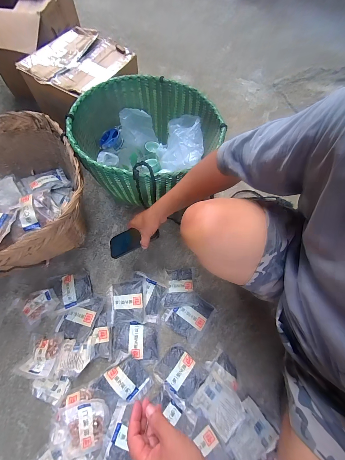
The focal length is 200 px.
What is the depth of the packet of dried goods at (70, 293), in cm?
69.9
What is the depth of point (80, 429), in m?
0.54
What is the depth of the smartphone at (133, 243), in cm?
63.8
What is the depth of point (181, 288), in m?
0.71
